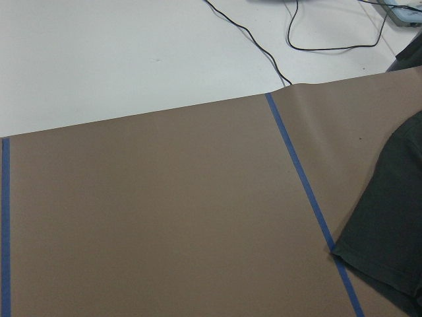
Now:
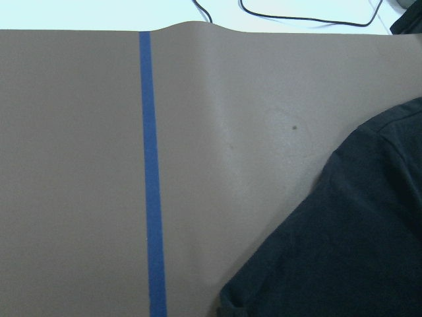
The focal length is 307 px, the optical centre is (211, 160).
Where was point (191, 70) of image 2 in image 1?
[299, 113]
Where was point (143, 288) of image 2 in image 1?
[315, 224]
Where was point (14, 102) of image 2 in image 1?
[222, 145]
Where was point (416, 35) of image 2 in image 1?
[415, 69]
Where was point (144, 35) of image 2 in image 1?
[268, 95]
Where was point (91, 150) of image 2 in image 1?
[268, 165]
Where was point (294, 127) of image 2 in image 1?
[360, 138]
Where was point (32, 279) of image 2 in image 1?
[269, 226]
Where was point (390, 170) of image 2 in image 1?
[412, 155]
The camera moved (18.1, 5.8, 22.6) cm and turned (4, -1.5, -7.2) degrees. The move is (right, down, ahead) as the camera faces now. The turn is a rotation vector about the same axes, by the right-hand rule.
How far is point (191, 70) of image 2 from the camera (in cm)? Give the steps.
Same point in image 1: (299, 113)
Lens distortion: small
Corrected for the turn = (299, 113) rotated by (-4, 1.5, 7.2) degrees = (311, 146)
Parallax in x = 311 - 191 = 120 px
Pixels from centre = 311 - 211 = 100 px
Depth = (focal length * move right - pixels from centre * move ahead) / parallax = (307 * 18.1 - 100 * 22.6) / 120 = (5556.7 - 2260) / 120 = 3296.7 / 120 = 27.5 cm
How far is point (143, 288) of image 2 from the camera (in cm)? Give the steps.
Same point in image 1: (315, 224)
Lens distortion: small
Corrected for the turn = (315, 224) rotated by (-4, 1.5, 7.2) degrees = (316, 261)
Parallax in x = 316 - 143 = 173 px
Pixels from centre = 316 - 211 = 105 px
Depth = (focal length * move right - pixels from centre * move ahead) / parallax = (307 * 18.1 - 105 * 22.6) / 173 = (5556.7 - 2373) / 173 = 3183.7 / 173 = 18.4 cm
